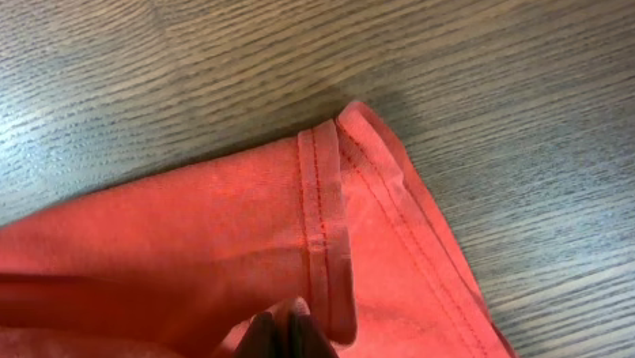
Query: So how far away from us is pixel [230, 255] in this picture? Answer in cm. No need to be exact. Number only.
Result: 19
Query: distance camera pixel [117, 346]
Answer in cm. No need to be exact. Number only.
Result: 19
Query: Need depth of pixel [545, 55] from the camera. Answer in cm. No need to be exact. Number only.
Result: 18
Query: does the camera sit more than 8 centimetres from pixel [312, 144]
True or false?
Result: True
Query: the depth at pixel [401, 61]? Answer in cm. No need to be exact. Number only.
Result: 17
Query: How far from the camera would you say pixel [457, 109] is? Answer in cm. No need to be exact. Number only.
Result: 18
